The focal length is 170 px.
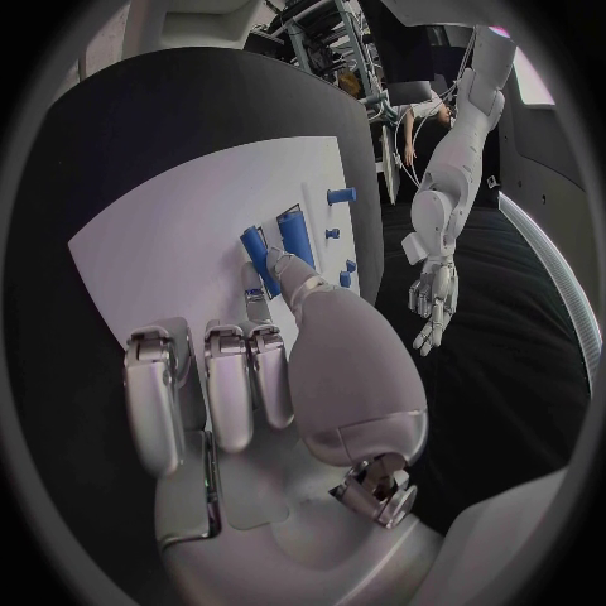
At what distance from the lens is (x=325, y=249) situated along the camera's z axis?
10.06 inches

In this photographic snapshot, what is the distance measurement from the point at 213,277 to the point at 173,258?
35mm

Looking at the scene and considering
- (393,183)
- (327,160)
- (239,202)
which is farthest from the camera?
(393,183)

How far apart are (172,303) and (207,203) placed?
0.222ft

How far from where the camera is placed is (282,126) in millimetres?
168

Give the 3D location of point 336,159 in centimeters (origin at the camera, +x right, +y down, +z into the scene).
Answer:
(7.4, -22.0, 27.8)

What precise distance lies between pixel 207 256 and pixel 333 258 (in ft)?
0.691

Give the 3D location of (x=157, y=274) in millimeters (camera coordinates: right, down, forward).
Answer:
(-96, -15, 91)

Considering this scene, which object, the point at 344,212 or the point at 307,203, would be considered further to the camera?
the point at 344,212

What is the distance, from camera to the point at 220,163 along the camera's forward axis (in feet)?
0.388

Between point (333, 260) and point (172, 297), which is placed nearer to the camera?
point (172, 297)

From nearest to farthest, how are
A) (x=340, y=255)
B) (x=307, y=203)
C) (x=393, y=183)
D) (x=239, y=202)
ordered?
1. (x=239, y=202)
2. (x=307, y=203)
3. (x=340, y=255)
4. (x=393, y=183)

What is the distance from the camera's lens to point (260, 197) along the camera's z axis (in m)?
0.155

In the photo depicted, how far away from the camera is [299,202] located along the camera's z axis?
0.660ft

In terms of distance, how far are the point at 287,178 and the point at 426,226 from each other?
0.257 metres

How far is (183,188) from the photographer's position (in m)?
0.098

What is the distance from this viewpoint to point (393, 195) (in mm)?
1300

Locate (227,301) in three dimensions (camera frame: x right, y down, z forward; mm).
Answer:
(-61, -1, 139)

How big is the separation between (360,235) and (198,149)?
1.317 feet

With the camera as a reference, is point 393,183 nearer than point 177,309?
No

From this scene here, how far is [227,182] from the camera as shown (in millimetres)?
126

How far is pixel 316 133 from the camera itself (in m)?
0.224

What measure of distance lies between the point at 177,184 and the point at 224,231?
0.049m
